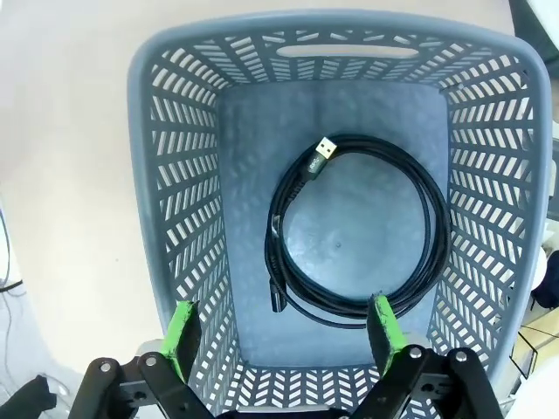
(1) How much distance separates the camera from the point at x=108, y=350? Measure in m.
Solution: Approximately 0.334 meters.
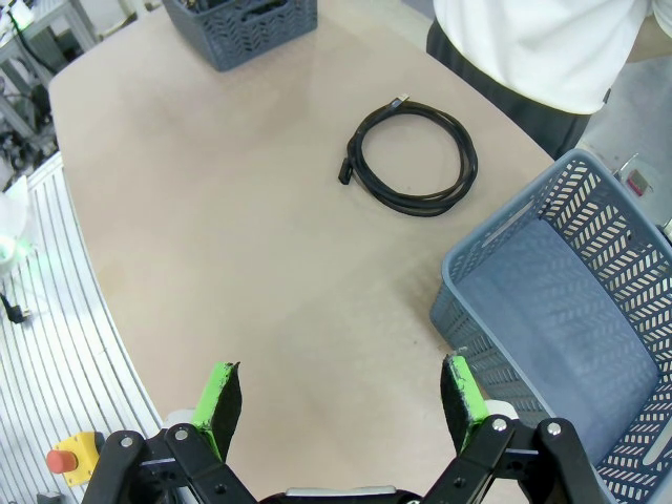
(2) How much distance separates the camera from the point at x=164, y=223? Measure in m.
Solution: Approximately 0.455 meters.
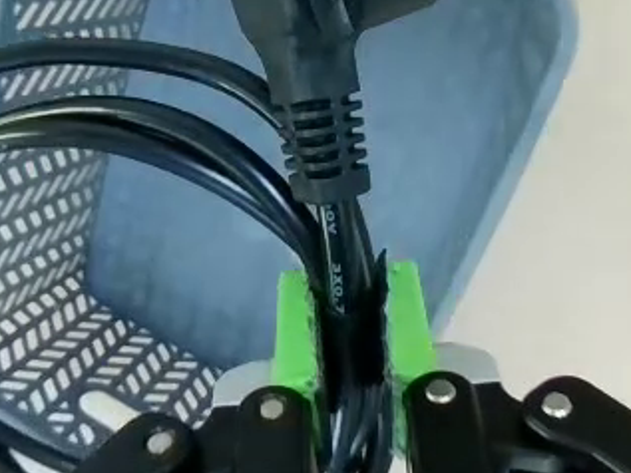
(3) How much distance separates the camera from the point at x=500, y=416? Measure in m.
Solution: Approximately 0.110 meters.
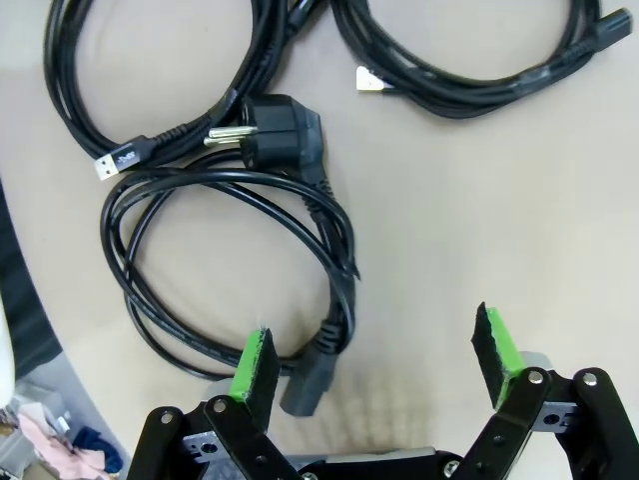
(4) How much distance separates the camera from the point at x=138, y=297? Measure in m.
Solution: Approximately 0.204 meters.
